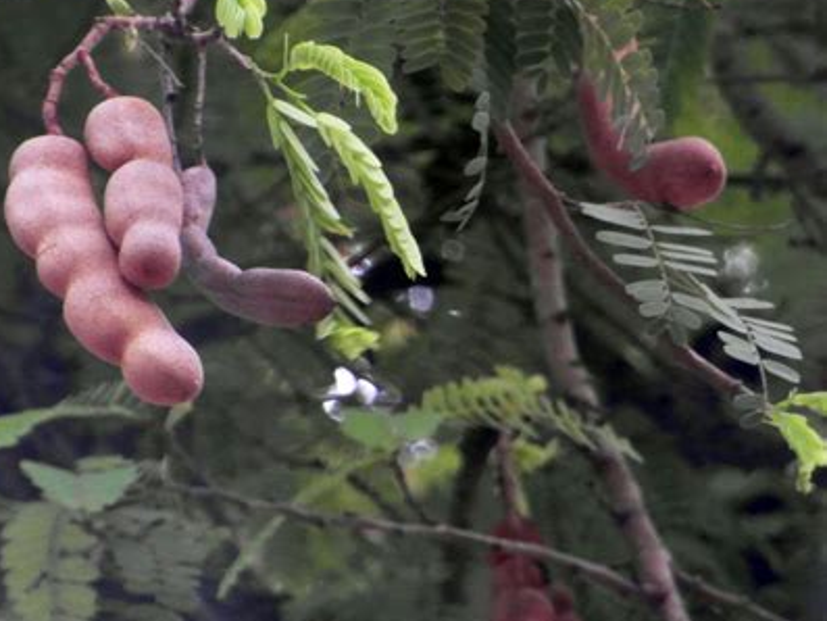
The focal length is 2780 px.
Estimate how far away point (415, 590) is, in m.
1.466
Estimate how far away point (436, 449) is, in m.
1.452
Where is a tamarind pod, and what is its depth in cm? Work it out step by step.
Pixel: (661, 163)
Edge pixels: (582, 121), (717, 194)
Size in the image = sqrt((717 - 582)^2 + (194 - 121)^2) = 153 px
True size ≈ 6.4 cm
Distance = focal length * true size / size in the image = 2780 * 6.4 / 153 = 116.3 cm
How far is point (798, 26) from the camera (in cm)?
157.7
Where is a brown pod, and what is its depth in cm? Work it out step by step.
Pixel: (92, 271)
Edge pixels: (19, 146), (173, 403)
Size in the image = sqrt((173 - 19)^2 + (403 - 146)^2) = 300 px
True size ≈ 10.0 cm
Distance = focal length * true size / size in the image = 2780 * 10.0 / 300 = 92.7 cm
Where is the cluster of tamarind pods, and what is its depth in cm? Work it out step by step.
Pixel: (138, 246)
Edge pixels: (34, 138), (276, 326)
Size in the image = sqrt((276 - 34)^2 + (326 - 138)^2) = 306 px
True size ≈ 10.4 cm
Distance = focal length * true size / size in the image = 2780 * 10.4 / 306 = 94.5 cm
